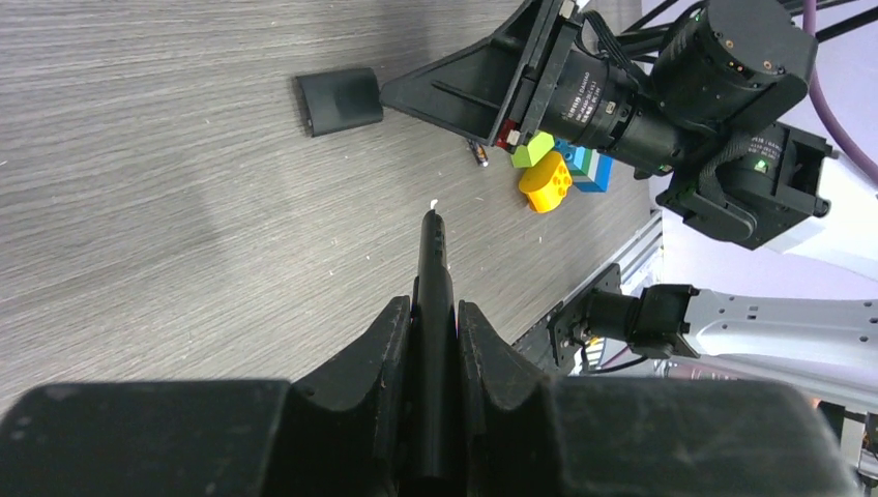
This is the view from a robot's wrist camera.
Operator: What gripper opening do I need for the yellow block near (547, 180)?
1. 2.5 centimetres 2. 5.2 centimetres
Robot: 2.
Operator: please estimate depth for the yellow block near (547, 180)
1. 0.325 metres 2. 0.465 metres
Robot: 2.
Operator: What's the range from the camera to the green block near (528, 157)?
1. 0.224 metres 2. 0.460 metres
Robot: 2.
